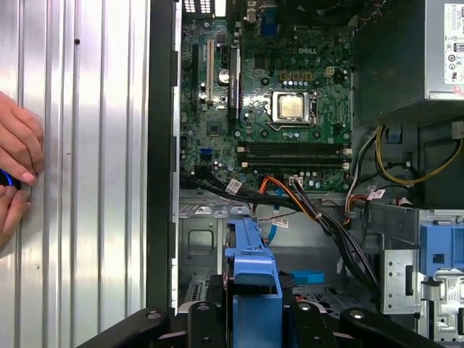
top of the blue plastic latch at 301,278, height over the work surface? 18.1 cm
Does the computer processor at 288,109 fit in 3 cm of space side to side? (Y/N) N
